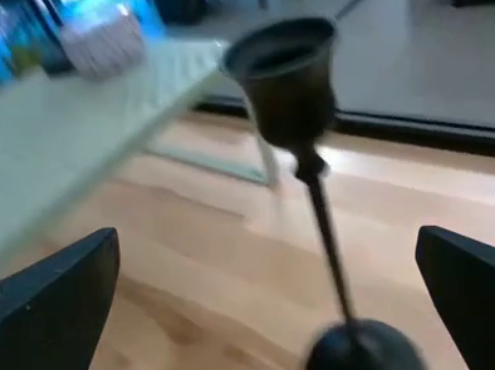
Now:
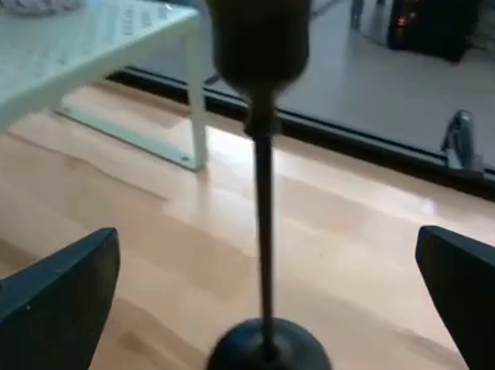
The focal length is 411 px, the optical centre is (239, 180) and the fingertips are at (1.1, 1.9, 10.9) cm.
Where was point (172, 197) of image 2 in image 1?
[251, 214]
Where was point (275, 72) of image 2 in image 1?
[310, 132]
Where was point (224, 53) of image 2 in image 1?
[265, 126]
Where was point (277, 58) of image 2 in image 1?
[309, 122]
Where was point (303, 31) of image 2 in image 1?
[328, 93]
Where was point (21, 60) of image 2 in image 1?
[103, 122]
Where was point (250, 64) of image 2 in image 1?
[288, 130]
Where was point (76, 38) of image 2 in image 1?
[143, 91]
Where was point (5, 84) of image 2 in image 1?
[94, 146]
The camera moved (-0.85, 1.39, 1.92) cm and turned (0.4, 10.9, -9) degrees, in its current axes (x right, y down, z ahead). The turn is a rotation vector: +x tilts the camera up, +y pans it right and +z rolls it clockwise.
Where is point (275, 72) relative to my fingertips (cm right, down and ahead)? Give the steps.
Match in image 1: (310, 132)
Lens distortion: small
Without the rotation = (310, 132) rotated by (-0.4, -10.9, 9) degrees = (238, 141)
Shift in y = 141 - 72 = 69 px
Pixels from centre = 141 - 180 = -39 px
Depth = (focal length × move down - pixels from centre × move ahead) / shift = (411 × 1.39 - (-39) × 1.92) / 69 = (571.29 - (-74.88)) / 69 = 646.17 / 69 = 9.4 cm
Right of the camera = (x - centre x) × depth / focal length = (275 - 239) × 9.4 / 411 = 0.8 cm
Down from the camera = (y - centre y) × depth / focal length = (72 - 180) × 9.4 / 411 = -2.5 cm
Offset = (right, down, depth) - fingertips = (0.8, -2.5, 9.4) - (1.1, 1.9, 10.9) = (-0.3, -4.4, -1.5) cm
If I closed now, would that point be between the fingertips? no
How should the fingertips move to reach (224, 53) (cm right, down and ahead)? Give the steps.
Match in image 1: (265, 126)
Lens distortion: small
Without the rotation = (265, 126) rotated by (-0.4, -10.9, 9) degrees = (195, 127)
Shift in y = 127 - 53 = 74 px
Pixels from centre = 127 - 180 = -53 px
Depth = (focal length × move down - pixels from centre × move ahead) / shift = (411 × 1.39 - (-53) × 1.92) / 74 = (571.29 - (-101.76)) / 74 = 673.05 / 74 = 9.1 cm
Right of the camera = (x - centre x) × depth / focal length = (224 - 239) × 9.1 / 411 = -0.3 cm
Down from the camera = (y - centre y) × depth / focal length = (53 - 180) × 9.1 / 411 = -2.8 cm
Offset = (right, down, depth) - fingertips = (-0.3, -2.8, 9.1) - (1.1, 1.9, 10.9) = (-1.4, -4.7, -1.8) cm
If I closed now, would that point be between the fingertips? no
